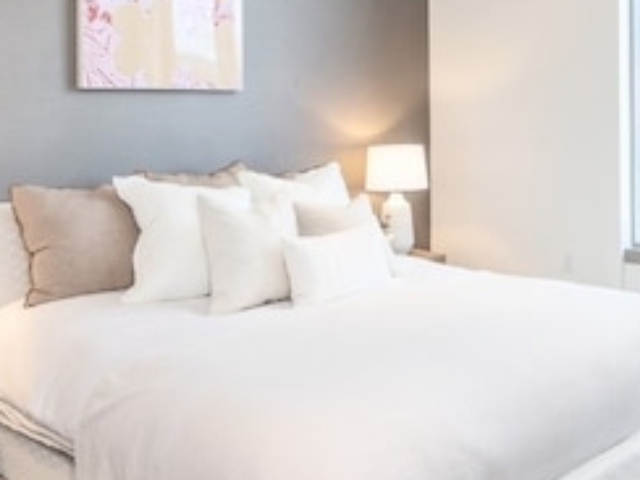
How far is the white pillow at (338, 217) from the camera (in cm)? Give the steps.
Endpoints: (295, 217), (376, 213)
Physical size ≈ 33.4 cm
Size in the image = √((376 - 295)² + (217 - 213)²) = 81 px
Focal length ≈ 850 px
Distance = focal length × physical size / size in the image = 850 × 33.4 / 81 = 350.5 cm
